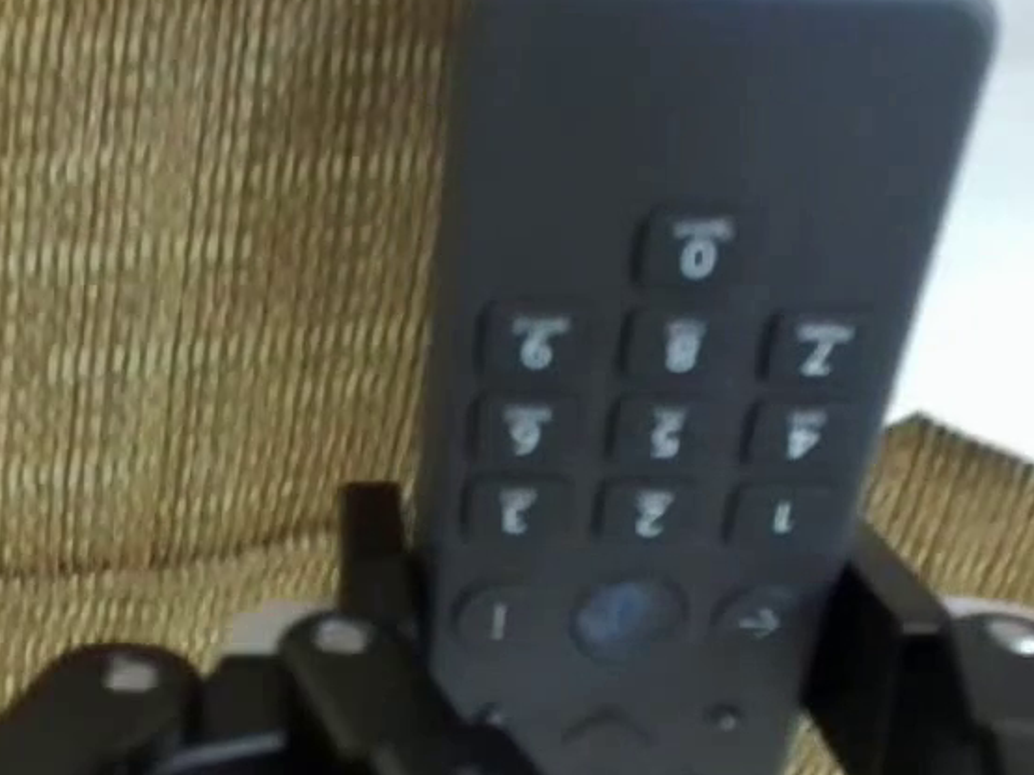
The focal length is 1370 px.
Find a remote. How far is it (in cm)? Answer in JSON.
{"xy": [686, 306], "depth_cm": 12.7}
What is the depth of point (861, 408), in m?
0.13
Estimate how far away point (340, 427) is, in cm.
29.6
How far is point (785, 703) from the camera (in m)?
0.15
